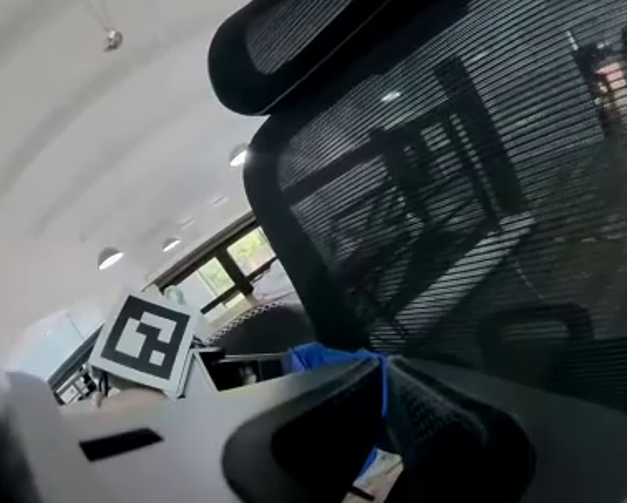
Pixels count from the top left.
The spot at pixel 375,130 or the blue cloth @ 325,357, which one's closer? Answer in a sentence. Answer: For the blue cloth @ 325,357 versus the spot at pixel 375,130, closer to the camera is the spot at pixel 375,130.
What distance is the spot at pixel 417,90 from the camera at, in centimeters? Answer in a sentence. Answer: The spot at pixel 417,90 lies at roughly 15.2 centimeters from the camera.
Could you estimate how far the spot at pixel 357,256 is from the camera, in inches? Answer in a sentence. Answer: The distance between the lens and the spot at pixel 357,256 is 10.1 inches.
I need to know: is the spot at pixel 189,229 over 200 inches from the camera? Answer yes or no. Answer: Yes.
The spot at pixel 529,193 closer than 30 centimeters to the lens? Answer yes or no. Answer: Yes.
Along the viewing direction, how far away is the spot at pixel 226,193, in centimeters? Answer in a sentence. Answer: In camera coordinates, the spot at pixel 226,193 has a depth of 678.9 centimeters.
